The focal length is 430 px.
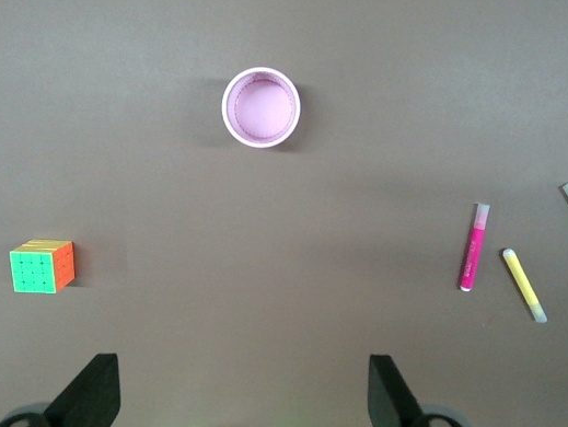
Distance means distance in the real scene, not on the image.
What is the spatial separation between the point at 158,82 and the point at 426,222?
426 millimetres

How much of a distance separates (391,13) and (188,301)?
1.622 feet

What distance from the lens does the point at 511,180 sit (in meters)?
0.61

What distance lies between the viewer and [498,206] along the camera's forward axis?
619 millimetres

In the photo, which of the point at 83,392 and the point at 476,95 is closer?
the point at 83,392

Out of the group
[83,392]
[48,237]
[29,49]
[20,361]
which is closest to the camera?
[83,392]

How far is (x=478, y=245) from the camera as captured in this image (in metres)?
0.62

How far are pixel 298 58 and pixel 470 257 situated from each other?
37.5 cm

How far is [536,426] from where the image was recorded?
0.70 meters

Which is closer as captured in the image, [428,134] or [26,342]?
[428,134]

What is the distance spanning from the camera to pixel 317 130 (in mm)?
590

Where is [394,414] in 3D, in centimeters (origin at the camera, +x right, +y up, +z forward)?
(3.1, -5.6, 11.7)

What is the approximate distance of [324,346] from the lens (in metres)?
0.66

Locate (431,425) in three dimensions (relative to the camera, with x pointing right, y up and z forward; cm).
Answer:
(3.7, -5.3, 10.5)

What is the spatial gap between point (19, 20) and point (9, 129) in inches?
5.75

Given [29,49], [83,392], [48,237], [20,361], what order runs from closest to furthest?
[83,392] → [29,49] → [48,237] → [20,361]

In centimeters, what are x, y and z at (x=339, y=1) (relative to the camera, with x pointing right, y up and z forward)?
(7.2, 27.4, 55.4)

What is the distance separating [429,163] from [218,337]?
0.41 meters

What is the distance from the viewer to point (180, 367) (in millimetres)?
668

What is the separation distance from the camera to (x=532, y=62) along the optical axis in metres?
0.57

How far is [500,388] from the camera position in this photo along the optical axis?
0.68m

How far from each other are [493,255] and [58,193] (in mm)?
644

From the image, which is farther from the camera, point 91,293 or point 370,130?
point 91,293
